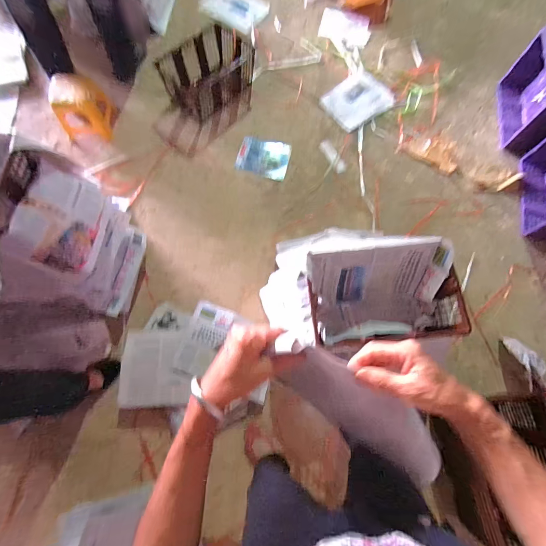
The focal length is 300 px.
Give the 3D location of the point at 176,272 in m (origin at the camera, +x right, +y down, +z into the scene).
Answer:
(-0.411, -0.003, 1.277)

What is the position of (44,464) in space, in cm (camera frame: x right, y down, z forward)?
(-84.7, 71.2, 111.1)

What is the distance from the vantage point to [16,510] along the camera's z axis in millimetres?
1065

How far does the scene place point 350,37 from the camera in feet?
5.859

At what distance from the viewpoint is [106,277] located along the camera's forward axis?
1144mm

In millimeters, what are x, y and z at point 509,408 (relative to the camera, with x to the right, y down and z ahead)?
(895, 511, 1129)

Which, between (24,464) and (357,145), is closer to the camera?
(24,464)

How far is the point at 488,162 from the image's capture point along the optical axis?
1570 mm

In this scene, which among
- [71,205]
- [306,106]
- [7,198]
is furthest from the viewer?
[306,106]

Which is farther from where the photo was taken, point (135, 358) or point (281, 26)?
point (281, 26)

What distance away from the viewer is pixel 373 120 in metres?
1.607

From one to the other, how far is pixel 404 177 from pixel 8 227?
1.595m

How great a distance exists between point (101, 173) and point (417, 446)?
5.213ft

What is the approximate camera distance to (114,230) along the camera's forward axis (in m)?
1.143

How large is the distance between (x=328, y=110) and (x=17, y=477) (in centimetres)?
208.6

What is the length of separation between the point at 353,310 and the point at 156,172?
1.146m

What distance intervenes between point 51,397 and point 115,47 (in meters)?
1.668

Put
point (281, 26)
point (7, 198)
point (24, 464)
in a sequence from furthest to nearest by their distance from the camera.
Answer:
point (281, 26) → point (24, 464) → point (7, 198)

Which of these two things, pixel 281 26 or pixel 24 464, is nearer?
pixel 24 464

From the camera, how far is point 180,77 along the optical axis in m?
1.517

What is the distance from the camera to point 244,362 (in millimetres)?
329

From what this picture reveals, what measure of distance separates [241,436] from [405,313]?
757 mm

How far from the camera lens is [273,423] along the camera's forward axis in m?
1.145
